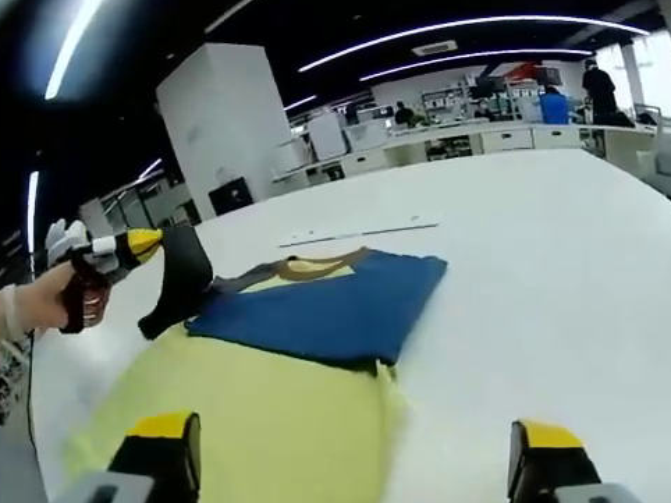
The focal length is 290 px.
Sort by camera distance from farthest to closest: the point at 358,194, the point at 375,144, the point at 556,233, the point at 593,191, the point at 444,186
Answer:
1. the point at 375,144
2. the point at 358,194
3. the point at 444,186
4. the point at 593,191
5. the point at 556,233

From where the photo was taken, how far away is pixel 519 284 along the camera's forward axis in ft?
0.728

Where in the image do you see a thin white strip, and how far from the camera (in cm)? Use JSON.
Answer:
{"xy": [357, 227], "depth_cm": 49.6}

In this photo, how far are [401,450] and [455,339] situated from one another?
94 mm

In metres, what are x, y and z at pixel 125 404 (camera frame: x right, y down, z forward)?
(-0.234, 0.158, 0.229)

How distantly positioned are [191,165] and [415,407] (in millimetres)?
3359

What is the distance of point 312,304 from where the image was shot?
298 mm

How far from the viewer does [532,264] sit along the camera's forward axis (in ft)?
0.792

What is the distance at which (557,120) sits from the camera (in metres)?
1.624

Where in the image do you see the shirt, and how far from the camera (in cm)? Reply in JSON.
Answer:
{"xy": [322, 305], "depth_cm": 28.9}

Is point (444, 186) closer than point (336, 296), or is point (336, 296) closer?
point (336, 296)

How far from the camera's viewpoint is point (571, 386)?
0.117 meters

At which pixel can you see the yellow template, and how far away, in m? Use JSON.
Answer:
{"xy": [267, 454], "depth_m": 0.147}

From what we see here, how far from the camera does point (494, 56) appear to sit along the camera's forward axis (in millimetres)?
4533

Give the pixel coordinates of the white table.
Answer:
(614,290)

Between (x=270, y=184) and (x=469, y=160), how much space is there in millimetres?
2381

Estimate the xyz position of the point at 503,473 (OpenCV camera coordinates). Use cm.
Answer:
(8.0, 10.4, 9.4)

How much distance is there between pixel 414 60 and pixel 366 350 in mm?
6375

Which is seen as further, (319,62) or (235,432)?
(319,62)

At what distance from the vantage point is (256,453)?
150mm

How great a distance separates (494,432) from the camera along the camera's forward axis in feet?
0.384
